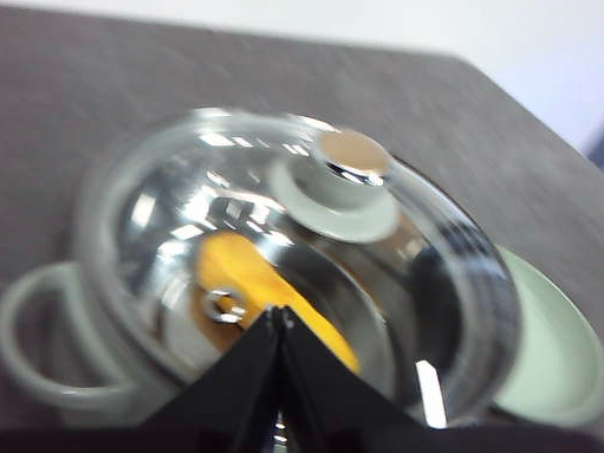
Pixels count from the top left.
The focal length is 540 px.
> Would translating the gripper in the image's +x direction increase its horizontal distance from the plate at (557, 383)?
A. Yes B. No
B
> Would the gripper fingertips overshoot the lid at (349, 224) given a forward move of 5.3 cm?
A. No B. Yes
A
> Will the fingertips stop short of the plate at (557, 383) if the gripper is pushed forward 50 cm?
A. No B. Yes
A
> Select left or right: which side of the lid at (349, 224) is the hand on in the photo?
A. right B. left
B
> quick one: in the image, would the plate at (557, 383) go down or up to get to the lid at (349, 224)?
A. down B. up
B
